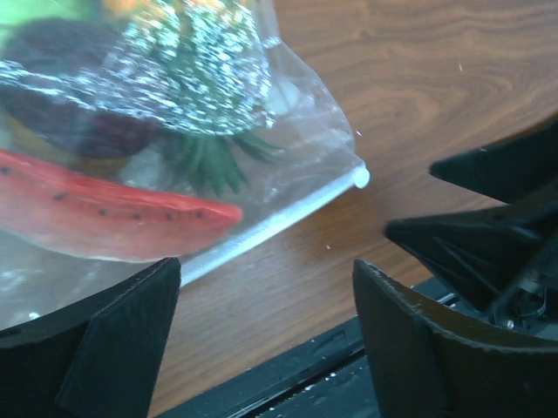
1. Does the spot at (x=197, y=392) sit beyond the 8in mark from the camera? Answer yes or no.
yes
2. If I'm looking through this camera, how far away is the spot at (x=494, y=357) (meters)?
0.052m
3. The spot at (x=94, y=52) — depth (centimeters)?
14.9cm
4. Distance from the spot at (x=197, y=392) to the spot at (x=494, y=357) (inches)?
10.0in
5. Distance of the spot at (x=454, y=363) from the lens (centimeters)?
6.2cm
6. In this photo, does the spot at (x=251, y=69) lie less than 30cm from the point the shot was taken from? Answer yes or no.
yes
